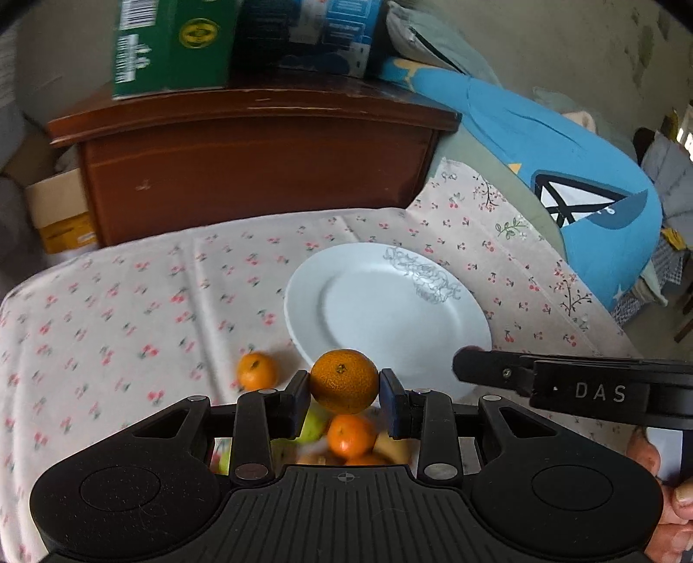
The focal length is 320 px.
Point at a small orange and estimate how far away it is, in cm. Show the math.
Pixel: (257, 370)
Endpoints: (236, 371), (278, 371)
Size in the image = 278 − 236 = 42 px
Actual size ≈ 3.1 cm
Depth = focal length × actual size / size in the image = 320 × 3.1 / 42 = 23.6 cm
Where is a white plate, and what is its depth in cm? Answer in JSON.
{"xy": [390, 312], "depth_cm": 31.5}
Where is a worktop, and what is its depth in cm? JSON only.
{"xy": [130, 303], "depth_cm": 26.0}
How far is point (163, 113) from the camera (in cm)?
22.6
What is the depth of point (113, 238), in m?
0.297
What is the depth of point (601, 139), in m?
0.233
